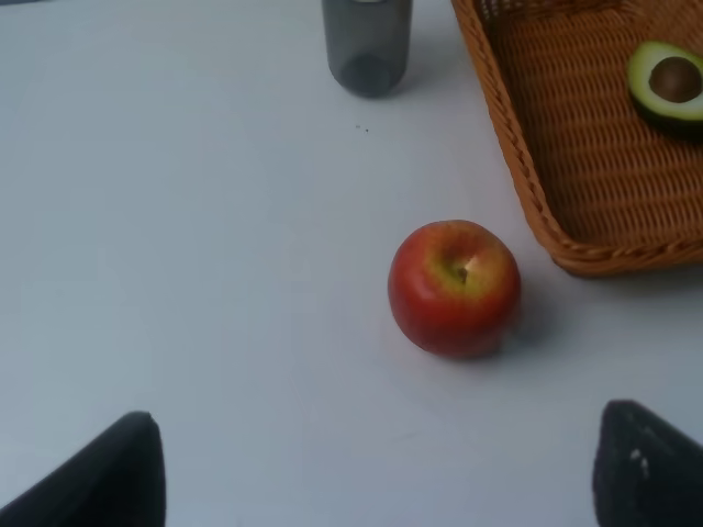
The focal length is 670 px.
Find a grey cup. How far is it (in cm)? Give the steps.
Location: (366, 42)
Edges: (326, 49), (409, 49)
Size in the image = 409 − 326 = 83 px
Actual size ≈ 6.3 cm
Distance from the camera = focal length × actual size / size in the image = 670 × 6.3 / 83 = 50.9 cm
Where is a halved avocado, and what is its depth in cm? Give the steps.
Location: (667, 87)
Edges: (665, 43), (665, 133)
Size in the image = 133 − 43 = 90 px
Actual size ≈ 6.8 cm
Distance from the camera = focal length × actual size / size in the image = 670 × 6.8 / 90 = 50.6 cm
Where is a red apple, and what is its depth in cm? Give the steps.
Location: (454, 286)
Edges: (454, 220), (454, 358)
Size in the image = 358 − 220 = 138 px
Actual size ≈ 8.4 cm
Distance from the camera = focal length × actual size / size in the image = 670 × 8.4 / 138 = 40.8 cm
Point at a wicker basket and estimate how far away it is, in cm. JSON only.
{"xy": [555, 165], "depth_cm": 48.5}
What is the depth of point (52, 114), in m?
0.530
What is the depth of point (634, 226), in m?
0.463
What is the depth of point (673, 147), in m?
0.491
